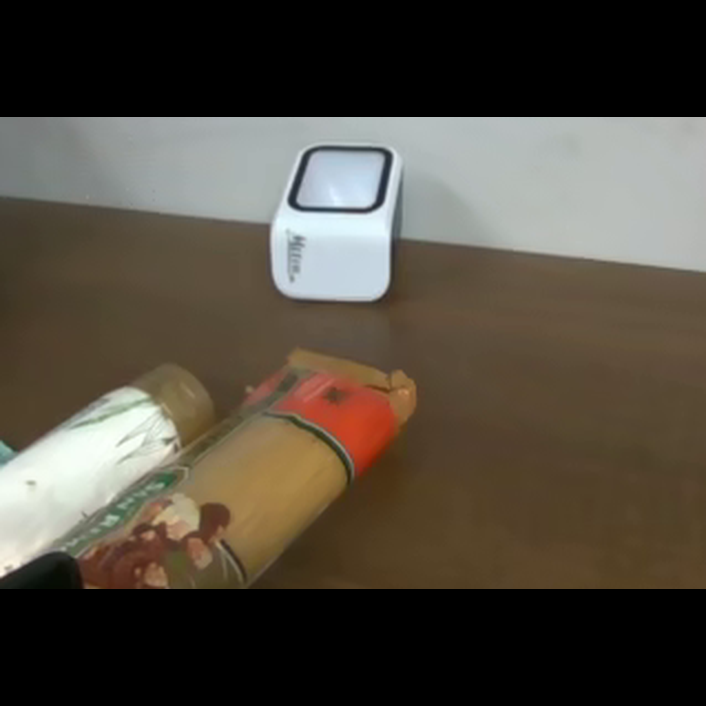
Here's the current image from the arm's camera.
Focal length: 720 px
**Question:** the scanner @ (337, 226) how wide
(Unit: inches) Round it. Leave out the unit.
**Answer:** 4

